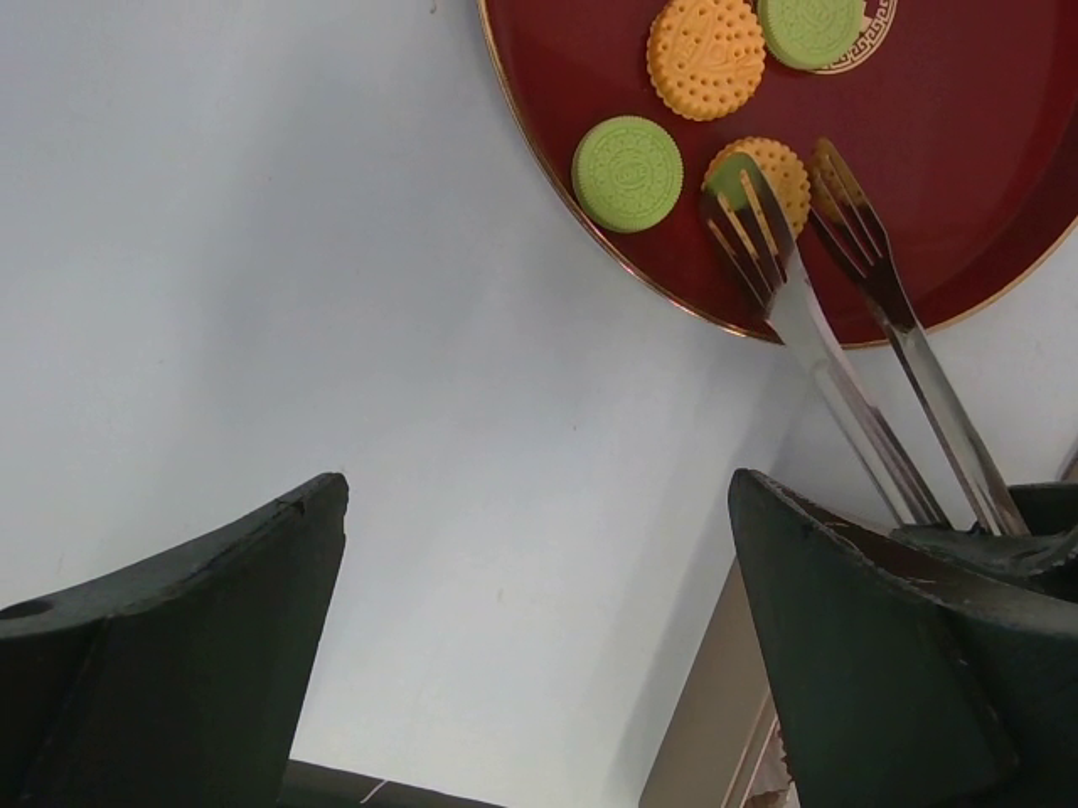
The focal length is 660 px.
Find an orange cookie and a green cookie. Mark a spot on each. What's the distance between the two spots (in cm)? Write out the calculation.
Orange cookie: pixel (704, 42), depth ≈ 25.4 cm
Green cookie: pixel (627, 160), depth ≈ 25.7 cm
Difference across the image ≈ 5.4 cm
Depth difference = 25.7 - 25.4 = 0.3 cm
Straight-line distance = √(difference across the image² + depth difference²) = √(5.4² + 0.3²) = 5.4 cm
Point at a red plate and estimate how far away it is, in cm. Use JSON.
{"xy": [952, 125], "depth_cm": 29.3}
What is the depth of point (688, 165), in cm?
26.9
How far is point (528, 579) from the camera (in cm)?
28.5
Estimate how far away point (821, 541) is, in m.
0.10
